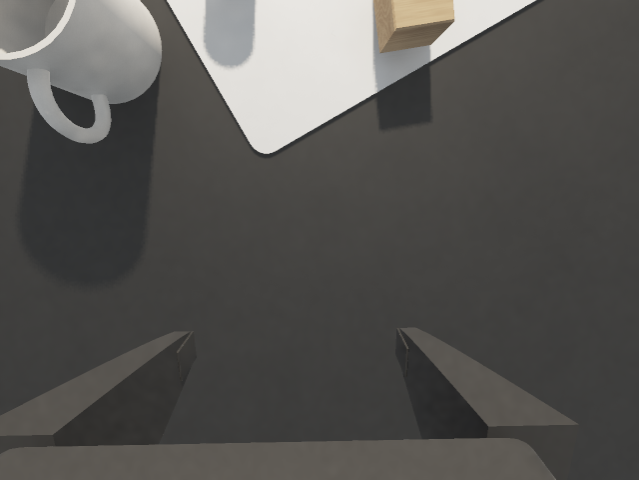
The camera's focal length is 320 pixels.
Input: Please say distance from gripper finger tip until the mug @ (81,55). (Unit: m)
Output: 0.204 m from the fingertips.
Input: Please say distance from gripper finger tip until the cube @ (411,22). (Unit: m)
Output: 0.227 m from the fingertips.
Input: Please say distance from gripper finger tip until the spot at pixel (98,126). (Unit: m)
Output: 0.218 m from the fingertips.
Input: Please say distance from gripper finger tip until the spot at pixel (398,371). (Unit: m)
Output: 0.236 m from the fingertips.
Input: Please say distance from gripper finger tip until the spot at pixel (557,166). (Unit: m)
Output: 0.306 m from the fingertips.
